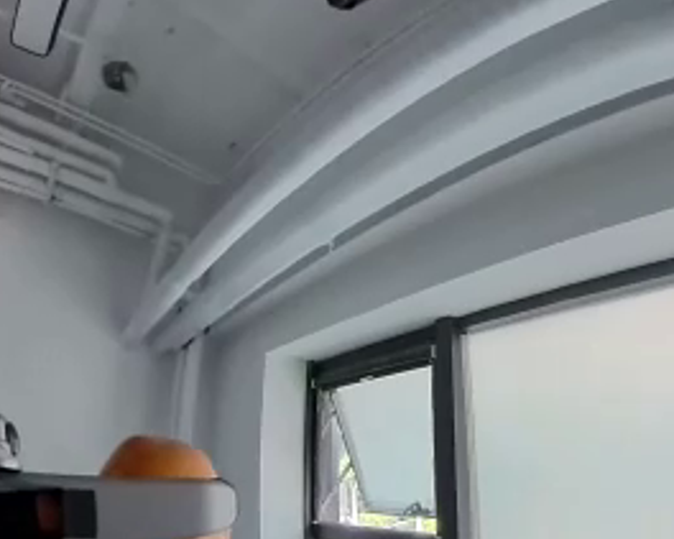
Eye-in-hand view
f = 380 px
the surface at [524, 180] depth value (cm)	108.1
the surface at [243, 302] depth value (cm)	207.5
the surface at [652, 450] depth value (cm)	77.1
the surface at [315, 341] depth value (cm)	174.8
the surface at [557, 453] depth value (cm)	98.6
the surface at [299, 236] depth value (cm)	138.1
